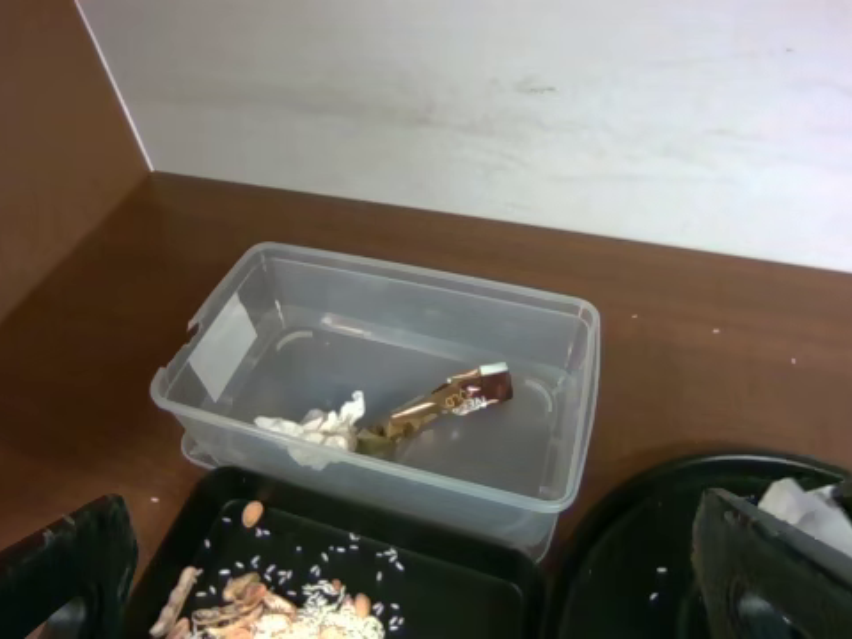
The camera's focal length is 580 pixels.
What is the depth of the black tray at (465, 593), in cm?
42.2
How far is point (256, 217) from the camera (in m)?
0.73
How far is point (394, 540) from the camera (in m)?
0.44
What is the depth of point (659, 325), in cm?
58.2
